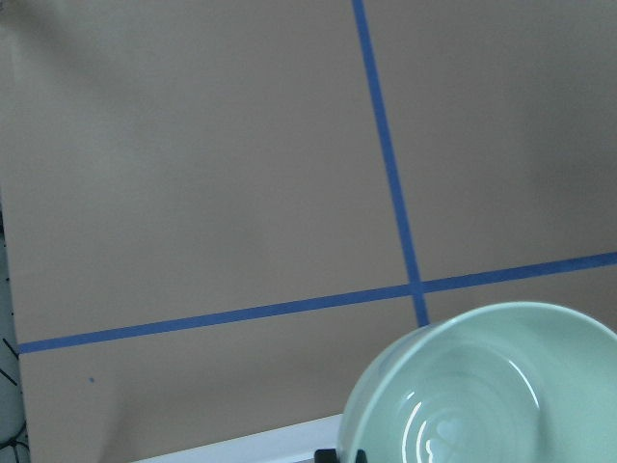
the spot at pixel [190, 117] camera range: 43.4 centimeters
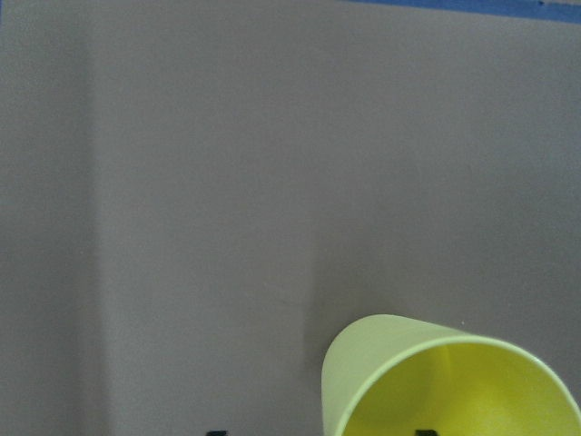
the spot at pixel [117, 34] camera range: 19.6 centimeters
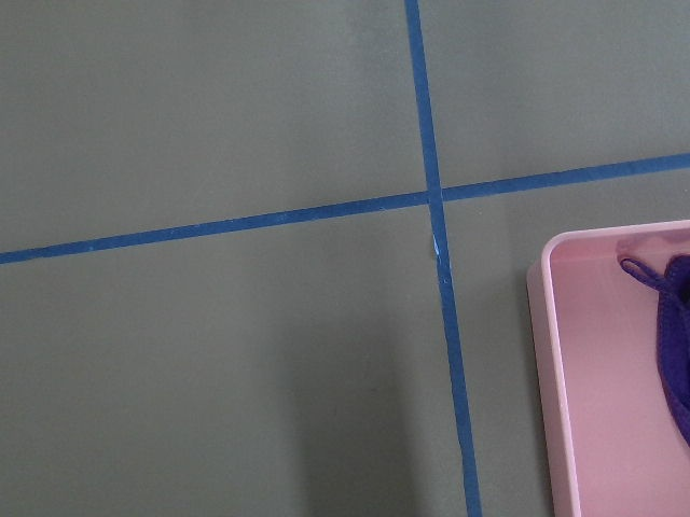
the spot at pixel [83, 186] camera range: 43.1 centimeters
